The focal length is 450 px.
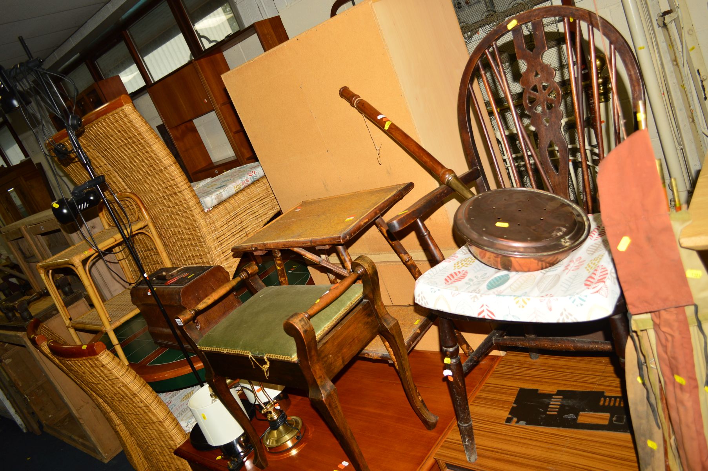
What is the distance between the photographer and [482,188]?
1399mm

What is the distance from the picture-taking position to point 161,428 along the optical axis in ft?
6.54

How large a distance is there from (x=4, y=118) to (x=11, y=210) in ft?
4.34

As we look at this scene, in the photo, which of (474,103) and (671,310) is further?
(474,103)

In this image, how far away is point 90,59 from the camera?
5445 millimetres

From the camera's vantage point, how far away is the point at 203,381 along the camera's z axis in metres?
2.06

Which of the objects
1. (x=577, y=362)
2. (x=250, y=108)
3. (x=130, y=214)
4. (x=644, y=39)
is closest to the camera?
(x=644, y=39)

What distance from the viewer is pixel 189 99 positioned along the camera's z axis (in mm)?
4117

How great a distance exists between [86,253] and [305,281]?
1.13 metres

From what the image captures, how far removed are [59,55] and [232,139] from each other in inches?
135

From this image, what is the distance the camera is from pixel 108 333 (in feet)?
7.13

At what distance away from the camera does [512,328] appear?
1.69 metres

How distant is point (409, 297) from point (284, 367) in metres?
0.84

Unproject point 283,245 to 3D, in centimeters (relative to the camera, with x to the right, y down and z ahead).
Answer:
(-23, 3, 148)

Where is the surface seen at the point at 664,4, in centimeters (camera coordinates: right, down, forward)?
(117, -87, 169)

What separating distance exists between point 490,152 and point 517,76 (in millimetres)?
1028

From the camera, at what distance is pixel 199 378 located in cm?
192

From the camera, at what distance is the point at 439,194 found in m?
1.29

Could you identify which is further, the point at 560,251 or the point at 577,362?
the point at 577,362

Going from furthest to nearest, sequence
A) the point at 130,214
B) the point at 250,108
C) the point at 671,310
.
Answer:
the point at 130,214 > the point at 250,108 > the point at 671,310

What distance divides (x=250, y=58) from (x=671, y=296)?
3567mm

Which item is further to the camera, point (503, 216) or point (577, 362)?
point (577, 362)

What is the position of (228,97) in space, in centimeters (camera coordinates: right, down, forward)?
(-110, -121, 395)
